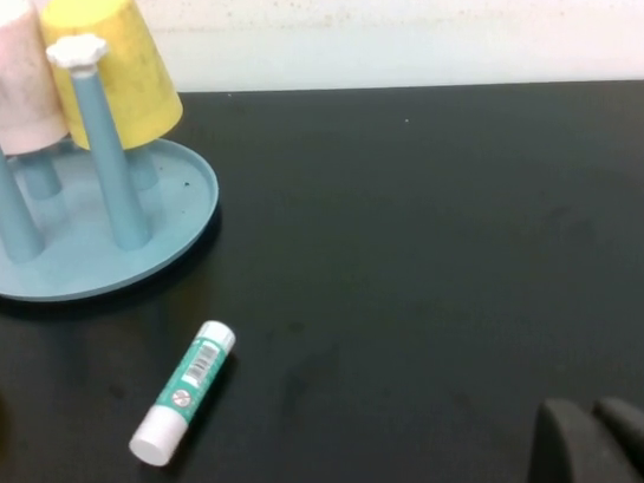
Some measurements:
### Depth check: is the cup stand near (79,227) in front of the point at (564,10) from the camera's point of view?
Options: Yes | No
Yes

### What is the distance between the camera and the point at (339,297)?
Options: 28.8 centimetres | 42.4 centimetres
42.4 centimetres

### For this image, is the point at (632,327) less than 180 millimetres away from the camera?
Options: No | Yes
No

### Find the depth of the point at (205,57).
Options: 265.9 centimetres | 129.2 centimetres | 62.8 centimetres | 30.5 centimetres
62.8 centimetres

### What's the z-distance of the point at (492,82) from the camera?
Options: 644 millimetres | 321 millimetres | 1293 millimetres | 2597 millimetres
644 millimetres

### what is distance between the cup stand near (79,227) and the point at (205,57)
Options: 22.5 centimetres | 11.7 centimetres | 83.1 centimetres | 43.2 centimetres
22.5 centimetres

